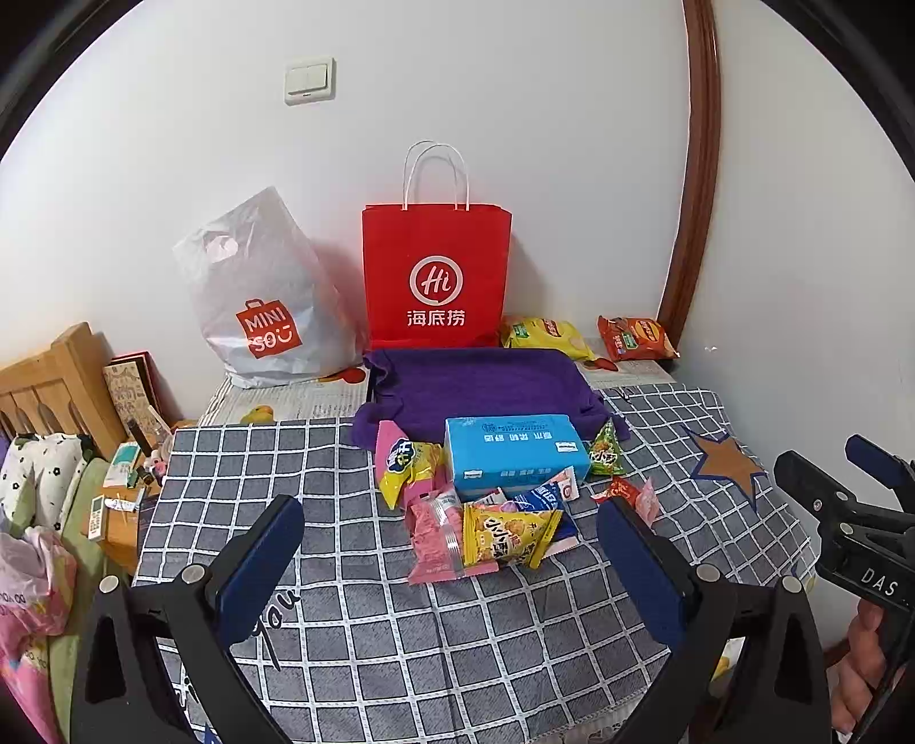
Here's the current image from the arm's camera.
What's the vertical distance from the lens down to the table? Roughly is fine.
315 mm
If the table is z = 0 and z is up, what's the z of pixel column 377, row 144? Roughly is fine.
376 mm
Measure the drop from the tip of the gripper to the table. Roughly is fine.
210 mm
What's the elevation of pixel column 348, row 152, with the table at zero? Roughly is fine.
366 mm
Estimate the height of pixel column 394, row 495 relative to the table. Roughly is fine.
33 mm
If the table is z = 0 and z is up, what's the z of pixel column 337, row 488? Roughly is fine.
0 mm
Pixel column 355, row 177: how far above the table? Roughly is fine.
318 mm
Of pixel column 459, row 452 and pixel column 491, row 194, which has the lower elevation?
Pixel column 459, row 452
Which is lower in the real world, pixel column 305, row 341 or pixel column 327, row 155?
Pixel column 305, row 341
